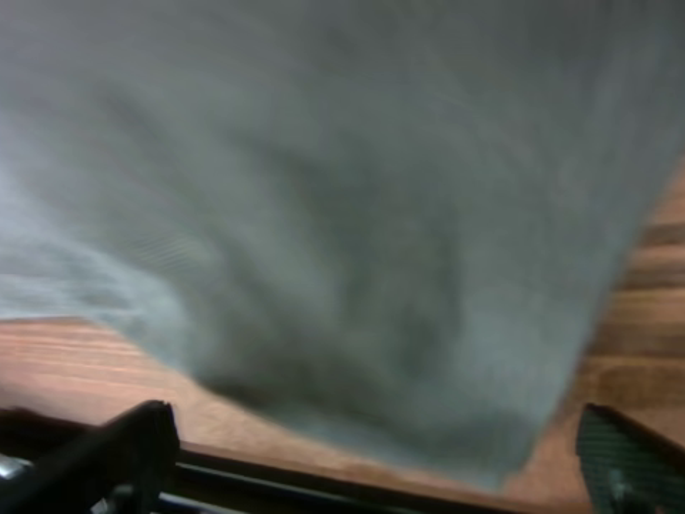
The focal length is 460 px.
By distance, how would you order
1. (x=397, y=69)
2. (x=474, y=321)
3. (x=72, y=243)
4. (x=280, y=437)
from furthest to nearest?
(x=280, y=437), (x=72, y=243), (x=474, y=321), (x=397, y=69)

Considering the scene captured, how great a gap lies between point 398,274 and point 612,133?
0.04 metres

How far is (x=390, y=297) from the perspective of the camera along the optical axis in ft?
0.31

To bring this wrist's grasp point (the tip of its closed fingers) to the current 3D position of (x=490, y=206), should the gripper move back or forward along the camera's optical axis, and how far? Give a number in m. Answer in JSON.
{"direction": "back", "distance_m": 0.024}

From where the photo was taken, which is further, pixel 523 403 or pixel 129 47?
pixel 523 403

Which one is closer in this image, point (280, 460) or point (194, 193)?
point (194, 193)

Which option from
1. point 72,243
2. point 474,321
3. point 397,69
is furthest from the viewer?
point 72,243

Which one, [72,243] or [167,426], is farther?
[72,243]

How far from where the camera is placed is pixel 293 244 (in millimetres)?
92

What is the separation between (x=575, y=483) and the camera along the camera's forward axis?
118mm

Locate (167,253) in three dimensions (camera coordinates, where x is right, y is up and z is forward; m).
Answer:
(-0.040, 0.001, 0.109)

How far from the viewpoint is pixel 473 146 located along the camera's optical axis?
0.07 metres

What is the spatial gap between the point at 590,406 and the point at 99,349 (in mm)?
148

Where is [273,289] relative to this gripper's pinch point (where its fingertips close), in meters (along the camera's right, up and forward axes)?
(-0.022, 0.027, 0.010)

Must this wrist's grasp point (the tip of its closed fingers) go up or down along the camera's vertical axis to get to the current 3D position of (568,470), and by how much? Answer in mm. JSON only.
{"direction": "down", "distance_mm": 21}

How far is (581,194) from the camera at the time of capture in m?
0.06

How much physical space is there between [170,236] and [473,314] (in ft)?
0.22

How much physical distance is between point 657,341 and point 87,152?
113mm

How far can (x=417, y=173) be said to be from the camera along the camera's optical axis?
7.1 centimetres

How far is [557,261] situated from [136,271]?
98 mm

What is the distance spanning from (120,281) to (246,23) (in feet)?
0.28

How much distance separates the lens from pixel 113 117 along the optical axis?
0.282 feet

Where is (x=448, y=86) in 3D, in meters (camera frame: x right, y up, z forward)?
(0.014, 0.023, 0.061)

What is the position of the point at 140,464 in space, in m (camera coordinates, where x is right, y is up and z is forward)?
(-0.036, -0.037, 0.085)

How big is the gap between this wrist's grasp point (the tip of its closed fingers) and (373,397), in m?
0.03

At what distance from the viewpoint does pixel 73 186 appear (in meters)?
0.10

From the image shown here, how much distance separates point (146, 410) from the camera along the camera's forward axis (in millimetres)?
88
